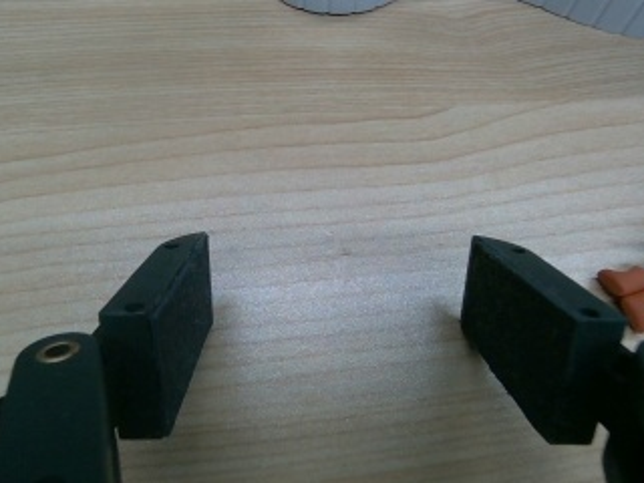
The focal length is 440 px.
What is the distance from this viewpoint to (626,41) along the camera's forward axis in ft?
0.550

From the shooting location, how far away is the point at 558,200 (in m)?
0.129

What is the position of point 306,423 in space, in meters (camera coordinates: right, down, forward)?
(-0.003, 0.040, 0.095)

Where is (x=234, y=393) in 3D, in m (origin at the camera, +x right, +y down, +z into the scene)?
(-0.020, 0.034, 0.097)

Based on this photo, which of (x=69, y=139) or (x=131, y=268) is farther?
(x=69, y=139)

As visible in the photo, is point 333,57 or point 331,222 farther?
point 333,57

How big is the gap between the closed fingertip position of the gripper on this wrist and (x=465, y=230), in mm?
39

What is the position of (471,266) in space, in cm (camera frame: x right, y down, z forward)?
(3.0, 0.5, 9.1)

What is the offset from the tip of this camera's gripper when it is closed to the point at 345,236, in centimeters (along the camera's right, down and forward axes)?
(0.3, -0.9, 0.5)

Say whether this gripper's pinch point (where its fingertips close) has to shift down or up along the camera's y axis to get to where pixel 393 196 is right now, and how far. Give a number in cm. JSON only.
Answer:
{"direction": "up", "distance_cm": 2.1}

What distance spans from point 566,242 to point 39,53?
7.22 inches

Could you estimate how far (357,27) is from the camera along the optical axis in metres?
0.165

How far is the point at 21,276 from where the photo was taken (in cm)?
10.8

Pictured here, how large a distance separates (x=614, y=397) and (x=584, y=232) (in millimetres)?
70

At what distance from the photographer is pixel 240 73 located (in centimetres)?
15.0

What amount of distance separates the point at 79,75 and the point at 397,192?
115 millimetres

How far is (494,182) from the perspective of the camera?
0.131m

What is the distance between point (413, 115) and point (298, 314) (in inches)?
3.04

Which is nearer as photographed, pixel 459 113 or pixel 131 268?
pixel 131 268

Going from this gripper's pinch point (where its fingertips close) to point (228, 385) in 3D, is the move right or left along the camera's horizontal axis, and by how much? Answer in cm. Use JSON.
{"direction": "left", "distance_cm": 2.4}

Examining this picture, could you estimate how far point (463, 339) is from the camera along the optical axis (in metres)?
0.106

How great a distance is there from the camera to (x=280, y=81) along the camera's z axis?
0.148m

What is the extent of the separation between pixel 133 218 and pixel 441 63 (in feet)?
0.383

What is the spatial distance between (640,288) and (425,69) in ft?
0.310

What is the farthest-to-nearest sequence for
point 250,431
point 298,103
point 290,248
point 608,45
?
point 608,45 > point 298,103 > point 290,248 > point 250,431

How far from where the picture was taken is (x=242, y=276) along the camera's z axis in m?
0.111

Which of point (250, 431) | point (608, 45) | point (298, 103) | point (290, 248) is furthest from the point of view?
point (608, 45)
